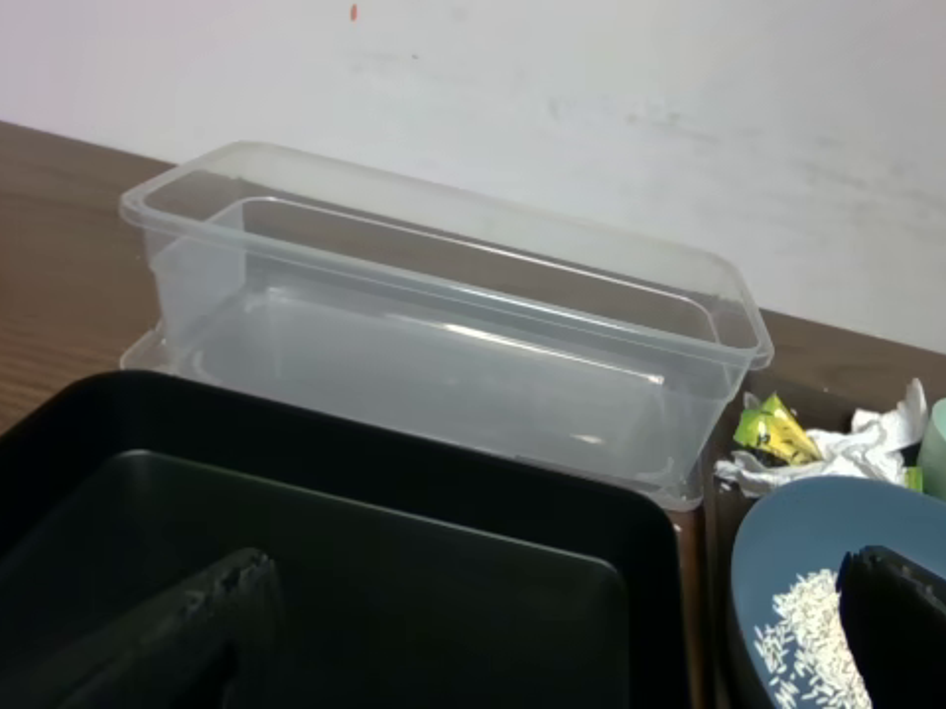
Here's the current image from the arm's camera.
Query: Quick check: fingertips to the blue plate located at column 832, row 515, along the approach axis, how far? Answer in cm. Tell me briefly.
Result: Close to 19.3 centimetres.
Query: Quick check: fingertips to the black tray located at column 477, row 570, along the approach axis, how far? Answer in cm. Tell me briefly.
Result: Close to 14.7 centimetres.
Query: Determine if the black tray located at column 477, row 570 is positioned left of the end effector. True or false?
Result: True.
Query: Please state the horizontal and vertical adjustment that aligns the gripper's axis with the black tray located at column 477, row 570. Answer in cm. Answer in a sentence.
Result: You'd move 3.6 centimetres to the left and 14.2 centimetres down.
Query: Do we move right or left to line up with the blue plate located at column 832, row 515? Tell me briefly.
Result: Should be right.
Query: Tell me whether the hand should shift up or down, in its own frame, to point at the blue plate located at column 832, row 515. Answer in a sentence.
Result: Shift down.
